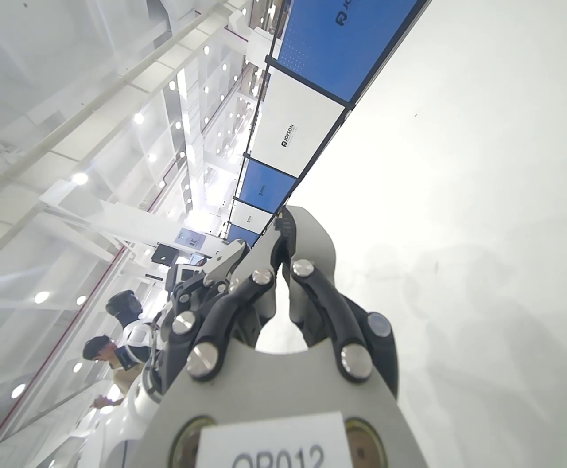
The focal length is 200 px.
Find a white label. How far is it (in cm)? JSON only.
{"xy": [313, 441], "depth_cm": 4.4}
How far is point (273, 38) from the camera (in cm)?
186.7
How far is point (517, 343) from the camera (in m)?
0.089
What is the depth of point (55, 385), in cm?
456.5
